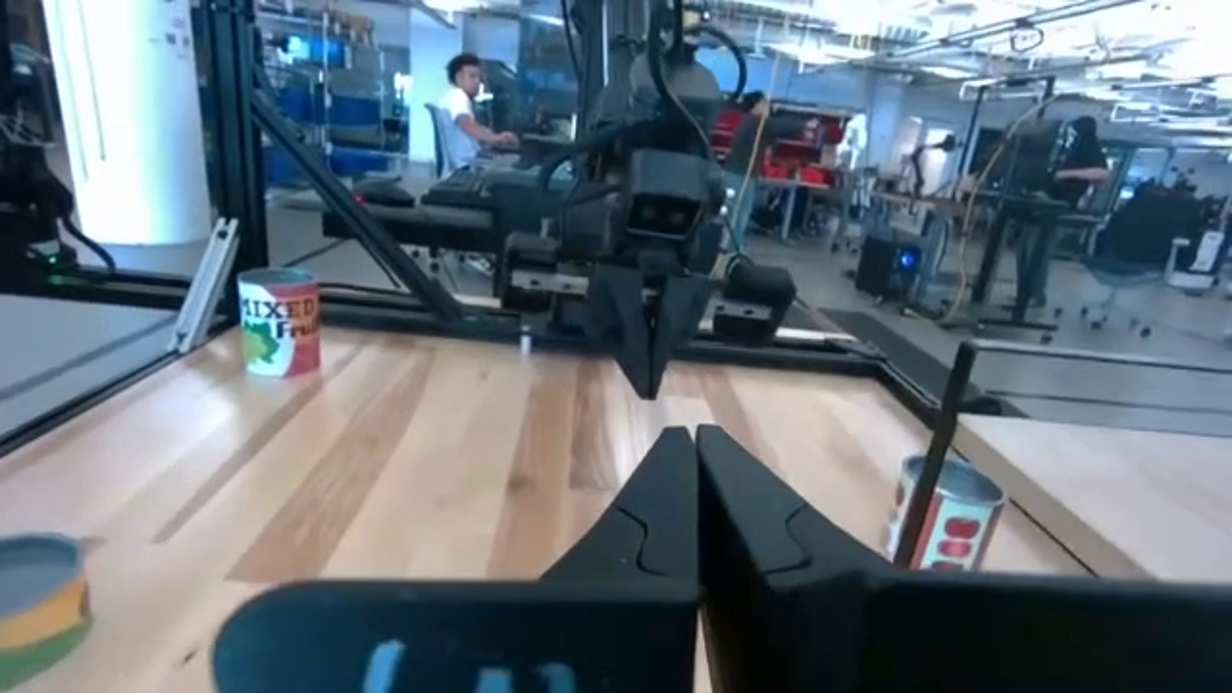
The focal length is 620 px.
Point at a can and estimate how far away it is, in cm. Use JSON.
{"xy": [280, 295], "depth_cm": 55.2}
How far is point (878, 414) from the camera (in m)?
0.646
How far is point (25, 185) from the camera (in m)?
0.690
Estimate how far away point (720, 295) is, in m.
0.413
